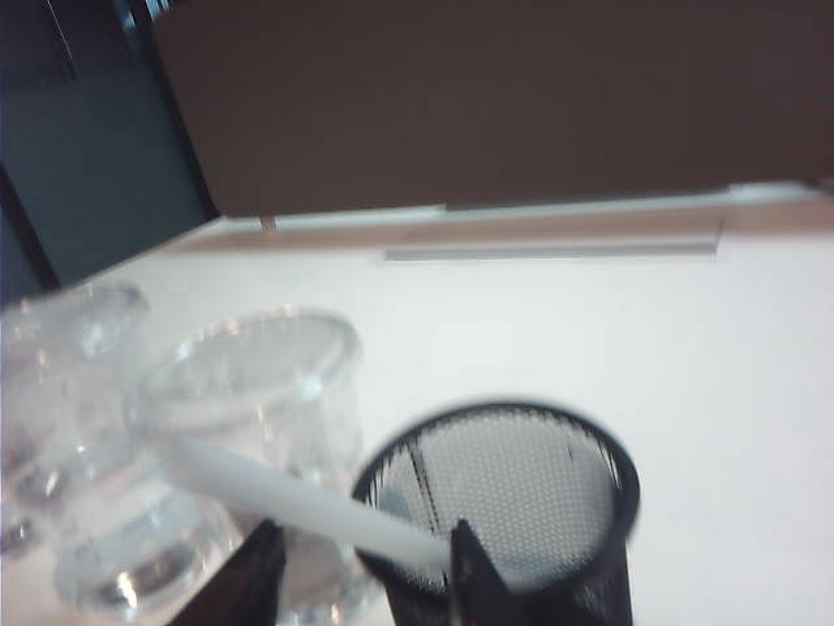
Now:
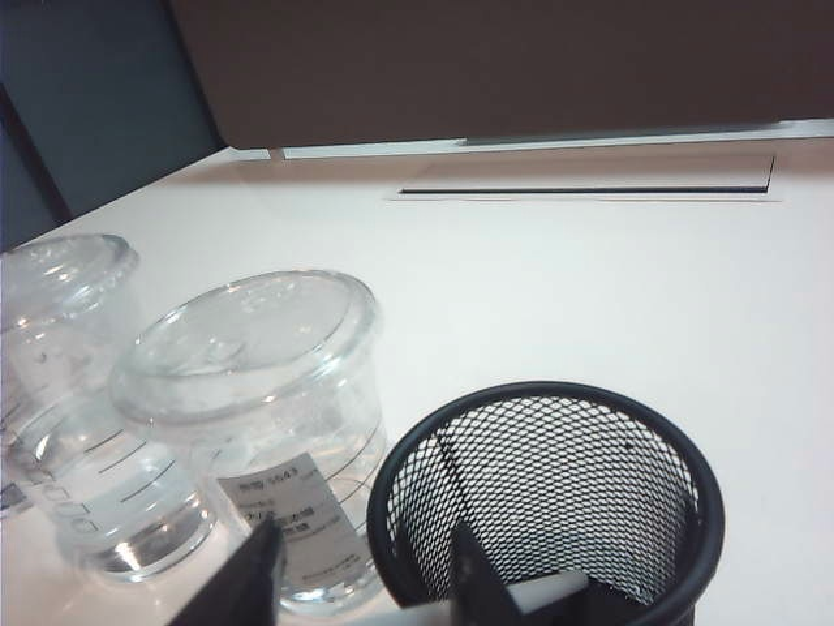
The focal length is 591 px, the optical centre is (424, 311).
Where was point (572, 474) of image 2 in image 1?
[531, 484]
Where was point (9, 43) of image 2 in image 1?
[9, 125]
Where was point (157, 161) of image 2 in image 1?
[149, 235]
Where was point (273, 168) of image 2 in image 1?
[265, 238]
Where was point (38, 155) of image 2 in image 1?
[32, 231]
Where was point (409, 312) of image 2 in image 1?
[392, 363]
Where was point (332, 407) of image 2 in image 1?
[319, 427]
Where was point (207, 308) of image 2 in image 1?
[209, 347]
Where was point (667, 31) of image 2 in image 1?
[622, 110]
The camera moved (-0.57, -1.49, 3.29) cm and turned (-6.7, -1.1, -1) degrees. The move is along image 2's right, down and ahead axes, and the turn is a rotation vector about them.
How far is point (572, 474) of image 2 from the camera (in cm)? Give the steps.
Match in image 1: (531, 484)
Lens distortion: small
Without the rotation = (531, 484) rotated by (6.7, 1.1, 1) degrees = (537, 413)
Shift in y = 413 - 474 = -61 px
Pixels from centre = 413 - 311 = 102 px
Depth = (focal length * move down - pixels from centre * move ahead) / shift = (591 * (-1.49) - 102 * 3.29) / (-61) = (-880.59 - 335.58) / (-61) = -1216.17 / (-61) = 19.9 cm
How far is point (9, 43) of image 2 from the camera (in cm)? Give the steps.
Match in image 1: (9, 125)
Lens distortion: small
Without the rotation = (9, 125) rotated by (6.7, 1.1, 1) degrees = (11, 41)
Shift in x = 11 - 9 = 2 px, too small to triangulate
Depth by eye ≈ 248.8 cm
